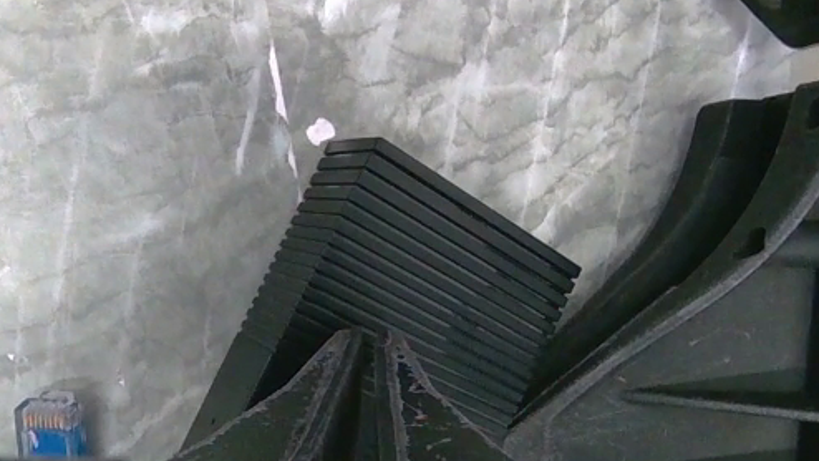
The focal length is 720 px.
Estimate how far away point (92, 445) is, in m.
0.159
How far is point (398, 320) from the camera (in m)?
0.155
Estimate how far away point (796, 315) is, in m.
0.173
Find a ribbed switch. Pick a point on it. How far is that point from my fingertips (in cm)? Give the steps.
Where the fingertips would meet: pixel (363, 345), depth ≈ 14.9 cm
Ribbed switch: pixel (423, 259), depth ≈ 15.6 cm
Forward = object depth - fingertip depth = 15.6 - 14.9 = 0.7 cm
Right of the fingertips ≈ 1.3 cm
Down from the fingertips ≈ -1.8 cm
Total distance = √(forward² + right² + down²) = √(0.7² + 1.3² + (-1.8)²) = 2.3 cm
